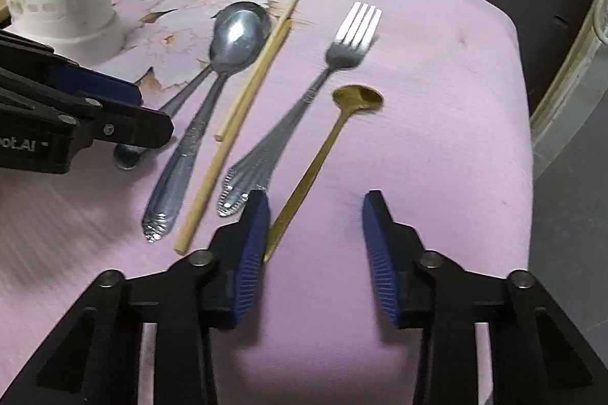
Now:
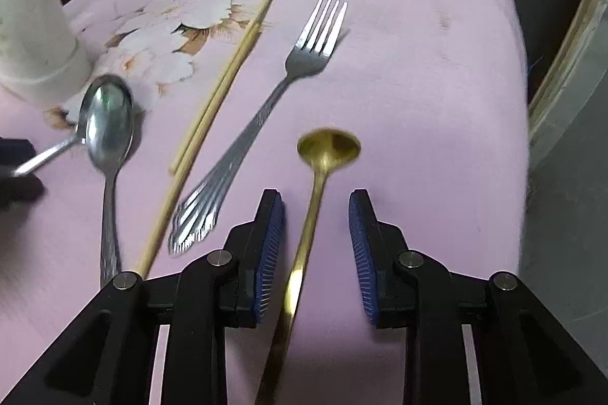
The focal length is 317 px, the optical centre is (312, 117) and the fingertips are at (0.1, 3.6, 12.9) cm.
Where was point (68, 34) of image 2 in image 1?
[108, 2]
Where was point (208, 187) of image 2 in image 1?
[259, 155]
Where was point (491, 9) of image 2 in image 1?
[500, 33]
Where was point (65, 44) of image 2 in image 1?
[104, 10]
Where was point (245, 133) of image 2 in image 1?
[295, 108]
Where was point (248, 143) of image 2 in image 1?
[298, 117]
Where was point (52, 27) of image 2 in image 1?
out of view
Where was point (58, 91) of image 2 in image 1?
[91, 54]
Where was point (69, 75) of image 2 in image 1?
[105, 40]
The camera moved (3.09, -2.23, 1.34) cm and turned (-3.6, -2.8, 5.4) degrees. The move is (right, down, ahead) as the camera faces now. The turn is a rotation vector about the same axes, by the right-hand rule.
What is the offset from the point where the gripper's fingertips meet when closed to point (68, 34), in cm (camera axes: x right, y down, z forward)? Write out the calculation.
Same point in image 1: (108, 2)
Lens distortion: too large to triangulate
Depth ≈ 17.6 cm
Right of the camera ≈ -18.0 cm
Down from the camera ≈ -6.1 cm
Offset = (right, down, depth) - fingertips = (-18.0, -6.1, 17.6) - (0.1, 3.6, 12.9) = (-18.1, -9.7, 4.7) cm
Between the fingers? no
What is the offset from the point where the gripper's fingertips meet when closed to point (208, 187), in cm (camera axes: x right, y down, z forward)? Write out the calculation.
Same point in image 1: (259, 155)
Lens distortion: small
With the camera's turn undone = (259, 155) rotated by (3.6, 2.8, -5.4) degrees = (278, 139)
Disparity in x = 278 - 208 = 70 px
Pixels from centre = 278 - 312 = -34 px
Depth = (focal length · move right - pixels from centre · move ahead) / disparity = (317 · 3.09 - (-34) · 1.34) / 70 = (979.53 - (-45.56)) / 70 = 1025.09 / 70 = 14.6 cm
Right of the camera ≈ -5.1 cm
Down from the camera ≈ 3.4 cm
Offset = (right, down, depth) - fingertips = (-5.1, 3.4, 14.6) - (0.1, 3.6, 12.9) = (-5.2, -0.2, 1.7) cm
Between the fingers? no
